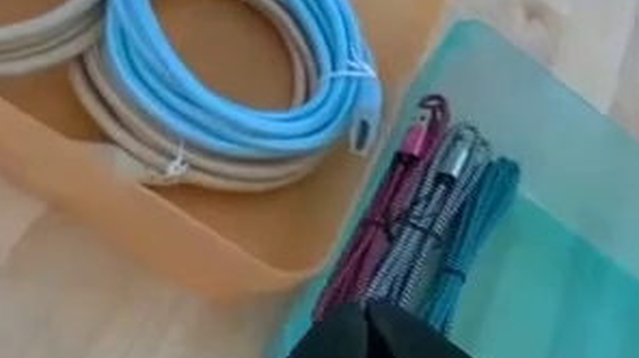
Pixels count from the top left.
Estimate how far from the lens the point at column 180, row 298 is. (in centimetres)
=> ~28.1 centimetres
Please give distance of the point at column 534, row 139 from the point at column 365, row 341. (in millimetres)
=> ~305 millimetres
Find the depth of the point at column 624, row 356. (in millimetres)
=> ~371 millimetres
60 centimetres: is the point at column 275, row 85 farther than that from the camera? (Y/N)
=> N
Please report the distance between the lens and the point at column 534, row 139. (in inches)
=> ~14.6 inches
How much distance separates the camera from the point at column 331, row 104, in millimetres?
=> ~298 millimetres
